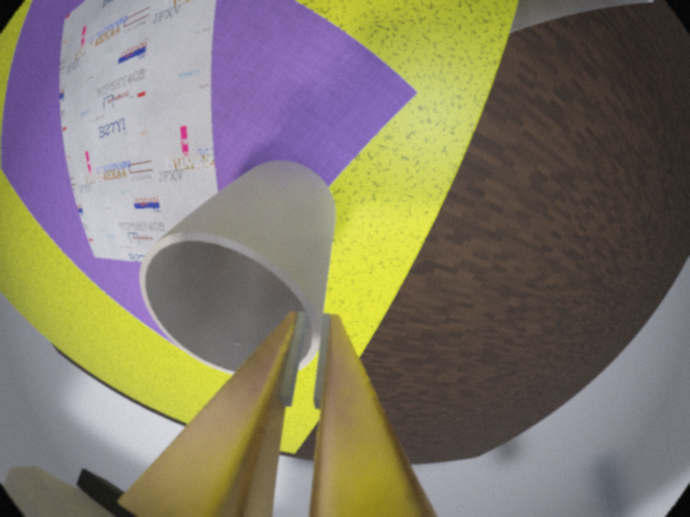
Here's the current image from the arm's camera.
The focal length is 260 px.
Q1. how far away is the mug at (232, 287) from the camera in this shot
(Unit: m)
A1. 0.153 meters

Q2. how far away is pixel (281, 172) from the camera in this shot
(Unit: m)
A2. 0.135 meters

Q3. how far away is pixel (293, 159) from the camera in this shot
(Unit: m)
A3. 0.161 meters

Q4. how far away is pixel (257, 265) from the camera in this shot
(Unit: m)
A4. 0.182 meters

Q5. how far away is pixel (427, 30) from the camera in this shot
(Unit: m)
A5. 0.110 meters

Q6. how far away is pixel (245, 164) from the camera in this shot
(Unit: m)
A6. 0.162 meters

